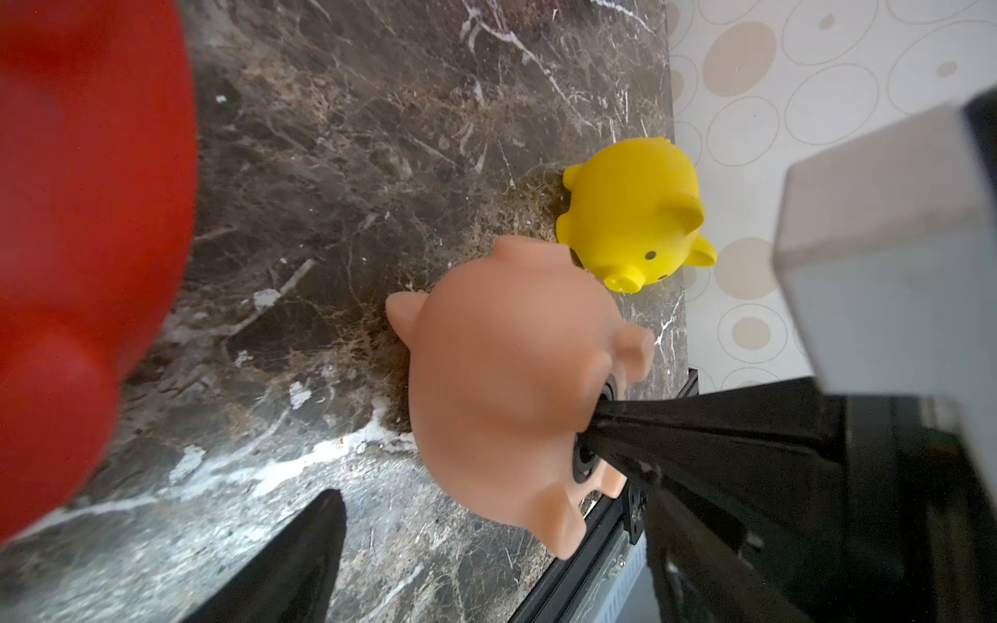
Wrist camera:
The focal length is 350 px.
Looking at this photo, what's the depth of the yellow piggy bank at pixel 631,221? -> 25.6 cm
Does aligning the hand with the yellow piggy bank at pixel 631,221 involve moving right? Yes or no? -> yes
